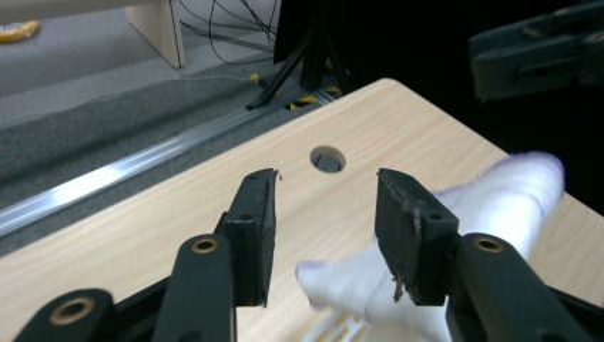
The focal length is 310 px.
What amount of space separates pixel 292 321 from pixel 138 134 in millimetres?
1183

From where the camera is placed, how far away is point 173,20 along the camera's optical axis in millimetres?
1373

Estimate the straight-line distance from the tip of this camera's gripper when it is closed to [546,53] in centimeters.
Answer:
13.5

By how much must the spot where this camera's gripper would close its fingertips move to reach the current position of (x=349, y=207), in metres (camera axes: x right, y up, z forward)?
(0.047, -0.035, 0.256)

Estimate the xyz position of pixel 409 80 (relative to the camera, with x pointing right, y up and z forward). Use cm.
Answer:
(39.5, 33.4, 113.5)

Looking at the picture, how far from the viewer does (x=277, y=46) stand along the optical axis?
1.416m

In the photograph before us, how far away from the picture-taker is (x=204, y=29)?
1.813 meters

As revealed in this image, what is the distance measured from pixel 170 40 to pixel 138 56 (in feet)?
0.803

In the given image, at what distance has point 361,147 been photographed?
44.0 cm

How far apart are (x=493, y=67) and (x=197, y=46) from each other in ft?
5.882

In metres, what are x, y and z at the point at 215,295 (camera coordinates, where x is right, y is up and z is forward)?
(-0.015, -0.022, 0.054)

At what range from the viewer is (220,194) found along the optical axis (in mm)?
354

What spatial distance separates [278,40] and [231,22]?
71.1 centimetres

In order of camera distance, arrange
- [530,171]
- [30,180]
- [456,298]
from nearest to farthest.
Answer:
1. [456,298]
2. [530,171]
3. [30,180]

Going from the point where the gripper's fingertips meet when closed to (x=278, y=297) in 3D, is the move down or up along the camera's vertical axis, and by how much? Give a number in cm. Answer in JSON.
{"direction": "down", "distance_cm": 11.1}

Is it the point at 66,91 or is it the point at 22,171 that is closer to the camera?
the point at 22,171

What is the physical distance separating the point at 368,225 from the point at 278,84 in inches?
45.28

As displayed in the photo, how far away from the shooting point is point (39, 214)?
0.941 metres

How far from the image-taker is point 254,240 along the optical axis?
0.073m

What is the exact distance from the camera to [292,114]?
144.8 centimetres

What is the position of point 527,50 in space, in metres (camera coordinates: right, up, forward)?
(0.113, 0.061, 0.154)

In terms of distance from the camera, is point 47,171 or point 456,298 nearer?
point 456,298

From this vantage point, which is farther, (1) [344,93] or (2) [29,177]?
(1) [344,93]

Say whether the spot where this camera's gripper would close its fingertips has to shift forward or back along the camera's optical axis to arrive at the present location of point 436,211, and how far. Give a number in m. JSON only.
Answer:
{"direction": "back", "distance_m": 0.039}

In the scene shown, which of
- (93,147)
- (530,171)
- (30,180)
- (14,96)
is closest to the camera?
(530,171)

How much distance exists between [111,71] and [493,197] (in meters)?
1.703

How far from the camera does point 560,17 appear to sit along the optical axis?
15.6cm
